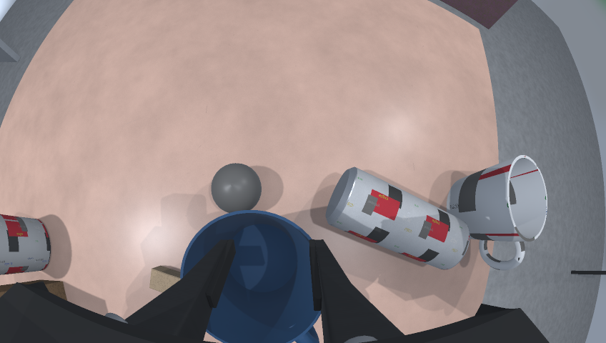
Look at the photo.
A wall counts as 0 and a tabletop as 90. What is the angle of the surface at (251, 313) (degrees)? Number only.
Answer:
3
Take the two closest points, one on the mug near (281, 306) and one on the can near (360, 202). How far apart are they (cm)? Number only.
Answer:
3
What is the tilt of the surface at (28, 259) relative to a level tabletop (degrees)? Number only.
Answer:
90
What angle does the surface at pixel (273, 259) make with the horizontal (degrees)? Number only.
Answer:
0
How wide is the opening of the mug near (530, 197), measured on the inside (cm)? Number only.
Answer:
8
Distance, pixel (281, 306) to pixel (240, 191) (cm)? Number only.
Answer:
9
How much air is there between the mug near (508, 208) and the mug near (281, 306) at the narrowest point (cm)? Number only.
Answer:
16
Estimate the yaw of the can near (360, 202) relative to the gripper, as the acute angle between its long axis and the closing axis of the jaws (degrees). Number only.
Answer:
25
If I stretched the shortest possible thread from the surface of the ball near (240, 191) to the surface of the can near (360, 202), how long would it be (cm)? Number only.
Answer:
6
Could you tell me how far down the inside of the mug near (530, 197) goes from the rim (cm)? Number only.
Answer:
9
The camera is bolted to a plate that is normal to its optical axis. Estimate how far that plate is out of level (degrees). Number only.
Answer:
14
